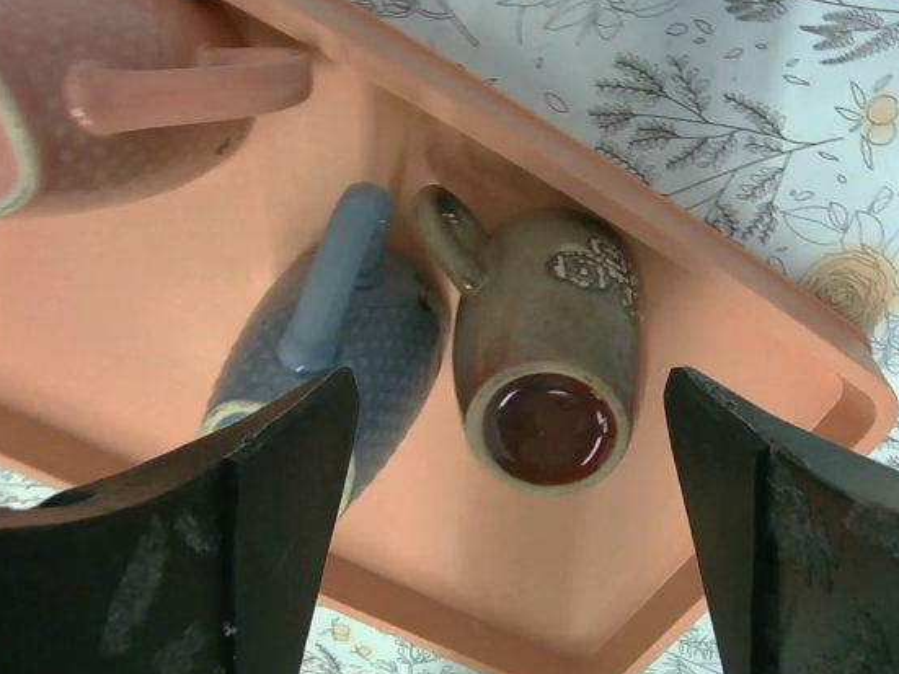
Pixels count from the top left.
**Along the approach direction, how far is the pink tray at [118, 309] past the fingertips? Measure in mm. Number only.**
83

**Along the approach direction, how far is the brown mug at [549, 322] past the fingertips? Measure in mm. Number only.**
21

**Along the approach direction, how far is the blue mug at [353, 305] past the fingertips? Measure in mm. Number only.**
44

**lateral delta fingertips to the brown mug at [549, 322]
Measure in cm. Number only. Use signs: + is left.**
-1.1

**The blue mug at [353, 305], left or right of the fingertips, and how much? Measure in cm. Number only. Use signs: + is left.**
4.7

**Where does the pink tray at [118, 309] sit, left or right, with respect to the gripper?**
left

